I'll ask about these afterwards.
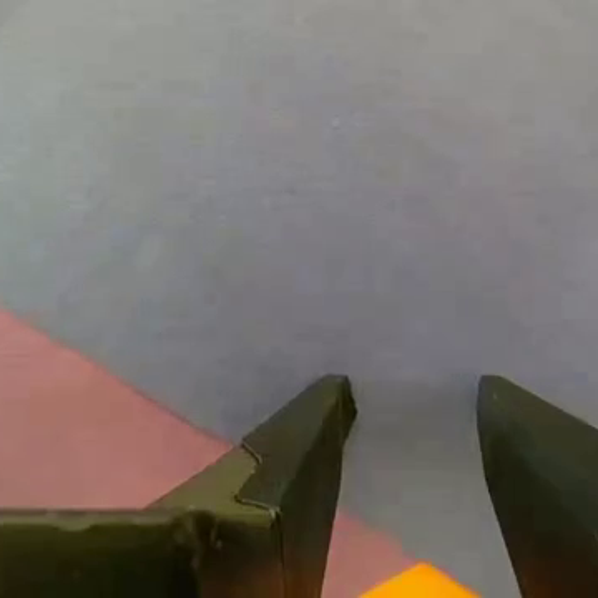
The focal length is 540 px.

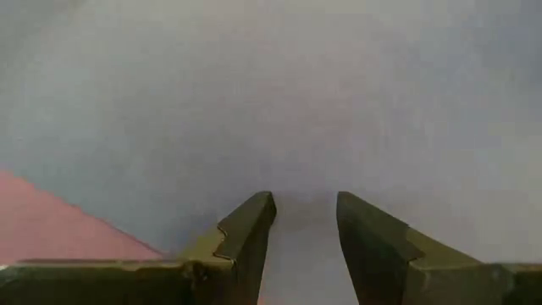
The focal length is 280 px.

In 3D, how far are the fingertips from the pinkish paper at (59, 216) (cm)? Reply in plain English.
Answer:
The pinkish paper at (59, 216) is 8.1 cm away.
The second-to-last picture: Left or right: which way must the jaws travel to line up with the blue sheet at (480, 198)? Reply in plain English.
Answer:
Right for the blue sheet at (480, 198).
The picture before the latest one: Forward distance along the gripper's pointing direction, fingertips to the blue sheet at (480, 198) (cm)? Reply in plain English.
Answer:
Approximately 0.7 cm.
